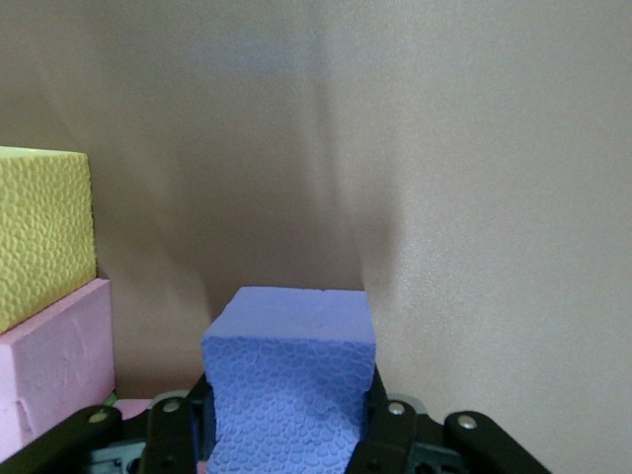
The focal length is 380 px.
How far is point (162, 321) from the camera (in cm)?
18.8
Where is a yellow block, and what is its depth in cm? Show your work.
Pixel: (46, 227)
Opposite edges: (47, 150), (47, 305)
Apparent size = 305 − 150 = 155 px
Actual size ≈ 6.1 cm
Depth = focal length × actual size ÷ apparent size = 380 × 6.1 ÷ 155 = 15.0 cm
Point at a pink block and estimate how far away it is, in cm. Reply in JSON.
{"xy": [55, 355], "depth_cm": 15.0}
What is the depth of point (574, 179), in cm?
16.3
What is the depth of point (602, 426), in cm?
19.3
